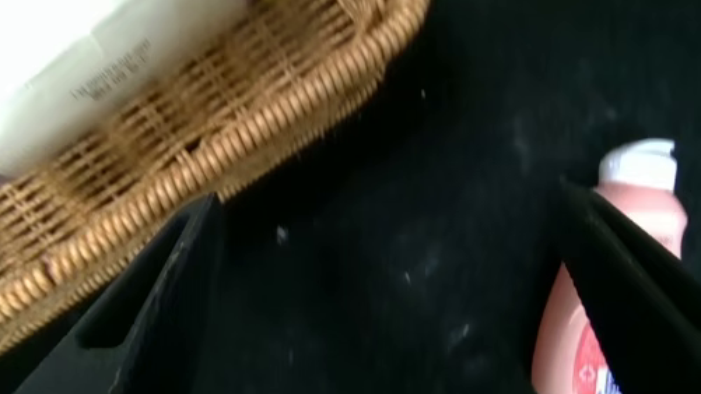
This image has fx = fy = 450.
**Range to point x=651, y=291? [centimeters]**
8.1 cm

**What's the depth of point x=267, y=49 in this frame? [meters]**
0.191 m

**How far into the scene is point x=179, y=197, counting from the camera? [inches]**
5.0 in

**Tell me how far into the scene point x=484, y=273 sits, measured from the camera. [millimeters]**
199 mm

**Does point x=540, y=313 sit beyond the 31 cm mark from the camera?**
no

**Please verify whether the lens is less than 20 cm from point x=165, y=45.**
yes

